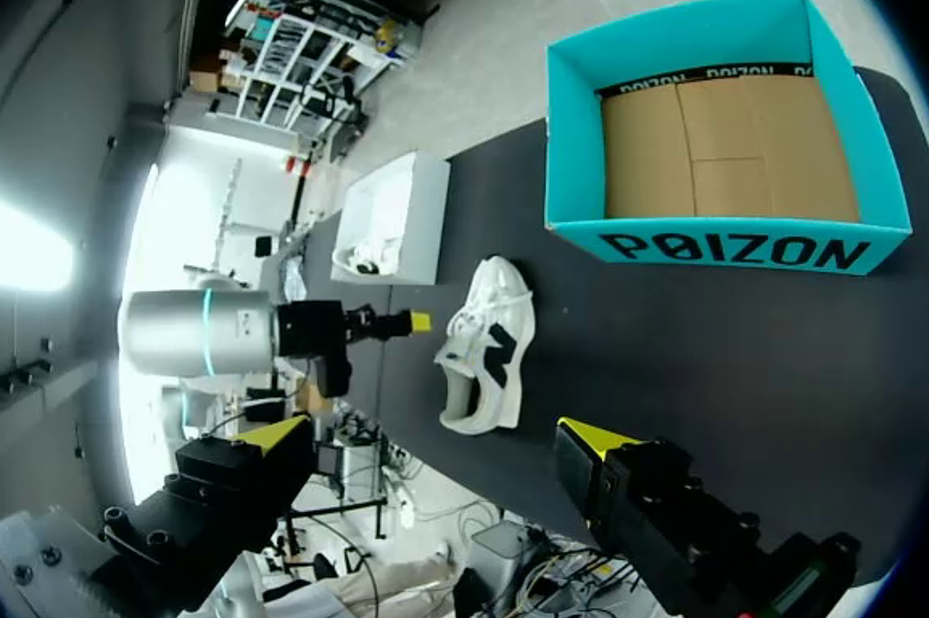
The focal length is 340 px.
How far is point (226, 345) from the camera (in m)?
0.31
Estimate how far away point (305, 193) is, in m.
4.97
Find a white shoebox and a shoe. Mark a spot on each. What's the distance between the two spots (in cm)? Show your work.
White shoebox: at (385, 206), depth ~ 94.1 cm
Shoe: at (491, 330), depth ~ 50.5 cm
Difference across the image ~ 39.1 cm
Depth difference = 94.1 - 50.5 = 43.6 cm
Distance = sqrt(difference across the image**2 + depth difference**2) = sqrt(39.1**2 + 43.6**2) = 58.6 cm
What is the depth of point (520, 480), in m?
0.50
